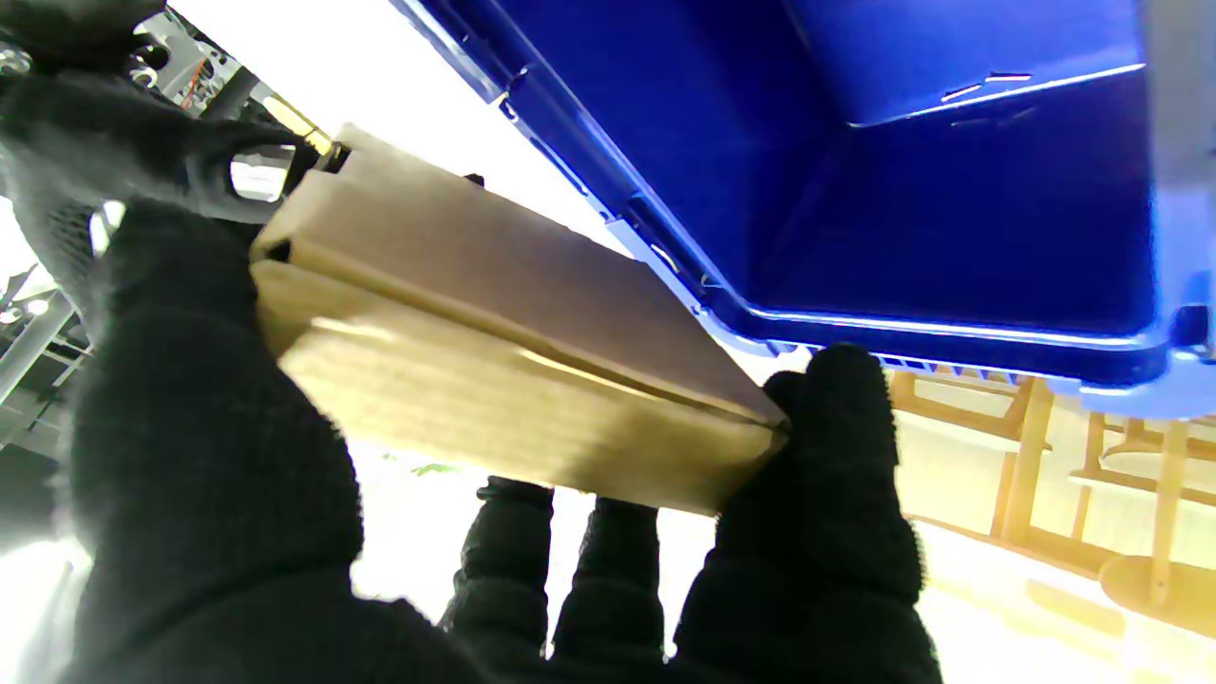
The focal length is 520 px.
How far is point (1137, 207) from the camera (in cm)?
18.2
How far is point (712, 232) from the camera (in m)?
0.264
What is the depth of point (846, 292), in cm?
24.9
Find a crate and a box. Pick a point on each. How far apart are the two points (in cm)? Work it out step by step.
Crate: pixel (951, 191), depth ≈ 24.1 cm
Box: pixel (496, 382), depth ≈ 8.8 cm
Gap across the image ≈ 20.1 cm
Depth gap = 24.1 - 8.8 = 15.3 cm
Distance = sqrt(gap across the image^2 + depth gap^2) = sqrt(20.1^2 + 15.3^2) = 25.3 cm
